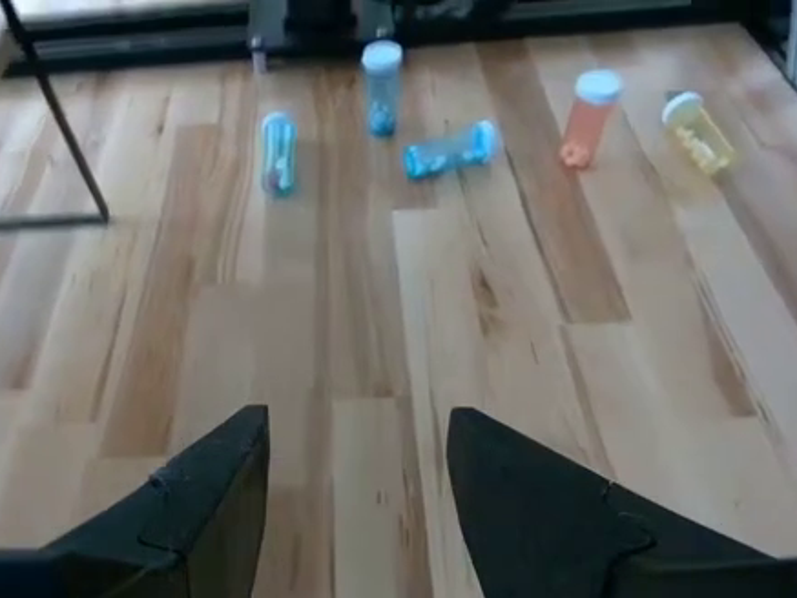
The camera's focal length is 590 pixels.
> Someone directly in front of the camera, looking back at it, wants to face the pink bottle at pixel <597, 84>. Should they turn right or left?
Left
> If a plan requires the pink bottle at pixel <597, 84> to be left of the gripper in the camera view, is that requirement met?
No
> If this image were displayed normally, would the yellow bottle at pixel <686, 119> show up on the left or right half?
Right
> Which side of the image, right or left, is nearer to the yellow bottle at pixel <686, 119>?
Right
